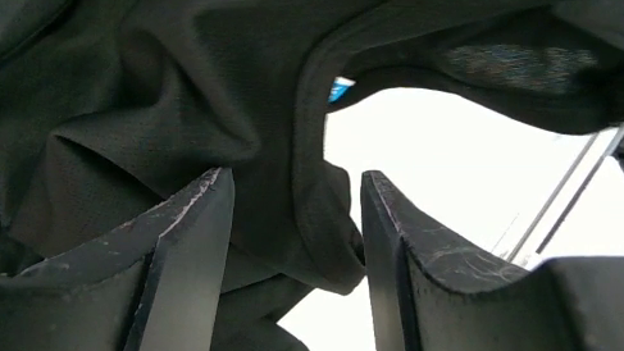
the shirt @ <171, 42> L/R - Left.
